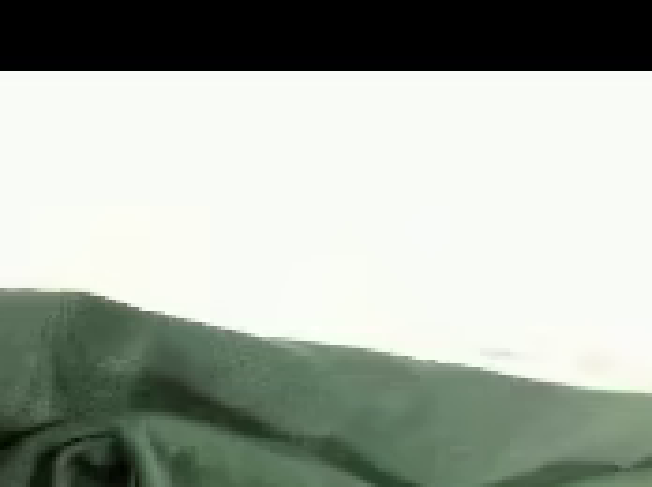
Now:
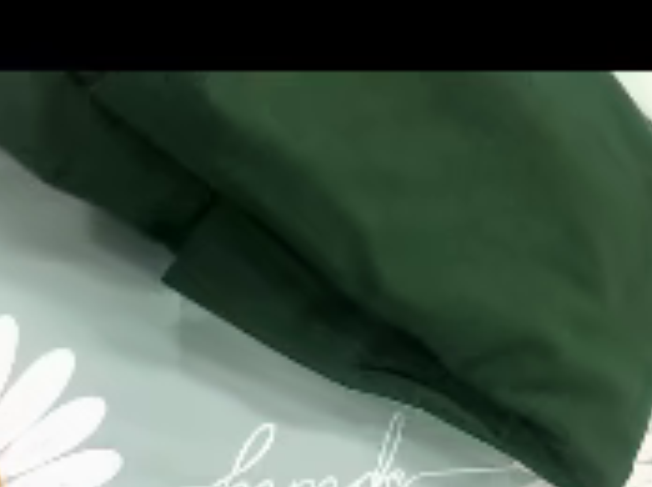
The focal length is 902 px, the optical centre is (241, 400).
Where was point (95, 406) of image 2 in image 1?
out of view
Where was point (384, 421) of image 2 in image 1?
out of view
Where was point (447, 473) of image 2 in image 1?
out of view
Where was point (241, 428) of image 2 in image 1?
out of view
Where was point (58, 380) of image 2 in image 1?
out of view
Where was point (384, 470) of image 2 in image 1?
out of view
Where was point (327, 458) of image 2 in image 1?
out of view
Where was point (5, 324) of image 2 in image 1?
out of view
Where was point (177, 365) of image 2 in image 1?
out of view
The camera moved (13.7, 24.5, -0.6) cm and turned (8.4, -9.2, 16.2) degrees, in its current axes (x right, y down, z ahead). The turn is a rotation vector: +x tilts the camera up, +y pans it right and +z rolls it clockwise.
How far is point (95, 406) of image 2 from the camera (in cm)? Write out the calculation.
Match in image 1: out of view, so can't triangulate
Depth ≈ 29.5 cm
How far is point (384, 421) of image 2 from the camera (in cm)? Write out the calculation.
Match in image 1: out of view, so can't triangulate
Depth ≈ 36.4 cm
